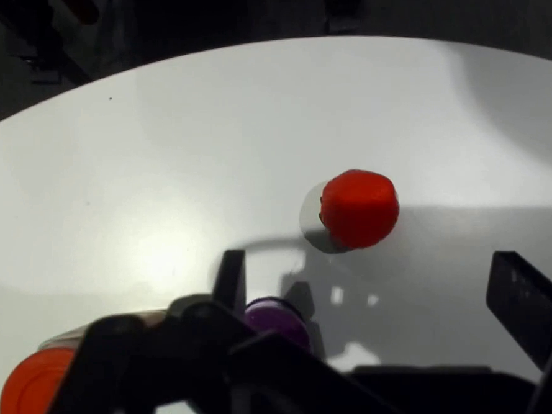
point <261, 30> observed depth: 110 cm
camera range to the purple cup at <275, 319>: 23 cm
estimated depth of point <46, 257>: 29 cm
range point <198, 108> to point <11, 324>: 18 cm
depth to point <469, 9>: 109 cm
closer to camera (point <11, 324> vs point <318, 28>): point <11, 324>
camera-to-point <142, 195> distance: 29 cm
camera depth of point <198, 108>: 30 cm
